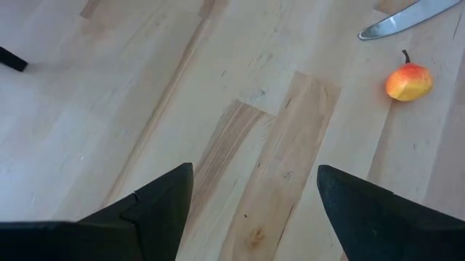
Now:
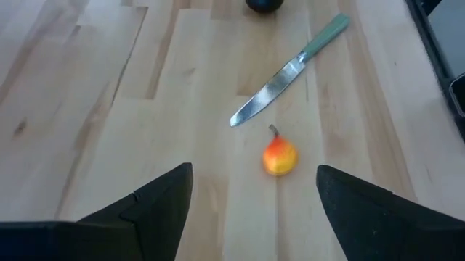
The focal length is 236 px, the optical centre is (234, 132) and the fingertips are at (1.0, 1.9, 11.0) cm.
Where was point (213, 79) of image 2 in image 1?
out of view
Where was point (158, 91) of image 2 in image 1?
out of view
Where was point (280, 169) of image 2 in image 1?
[403, 95]
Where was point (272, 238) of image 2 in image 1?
[369, 156]
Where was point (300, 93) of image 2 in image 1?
[446, 29]
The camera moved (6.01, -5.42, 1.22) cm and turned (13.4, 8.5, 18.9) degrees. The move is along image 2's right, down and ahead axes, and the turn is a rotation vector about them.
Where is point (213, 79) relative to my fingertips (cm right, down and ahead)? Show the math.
Same point in image 1: out of view, so can't triangulate
Depth ≈ 26.6 cm
Right of the camera = (x - centre x) × depth / focal length = (213 - 234) × 26.6 / 236 = -2.4 cm
Down from the camera = (y - centre y) × depth / focal length = (79 - 132) × 26.6 / 236 = -6.0 cm
From the fingertips = (right, down, depth) - fingertips = (-2.4, -6.0, 26.6) - (1.0, 1.9, 11.0) = (-3.4, -7.9, 15.6) cm
Would the fingertips close on that exact spot? no
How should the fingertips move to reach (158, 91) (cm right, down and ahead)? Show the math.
Same point in image 1: out of view, so can't triangulate
Depth ≈ 25.7 cm
Right of the camera = (x - centre x) × depth / focal length = (158 - 234) × 25.7 / 236 = -8.3 cm
Down from the camera = (y - centre y) × depth / focal length = (91 - 132) × 25.7 / 236 = -4.5 cm
From the fingertips = (right, down, depth) - fingertips = (-8.3, -4.5, 25.7) - (1.0, 1.9, 11.0) = (-9.3, -6.4, 14.7) cm
Would the fingertips close on that exact spot? no
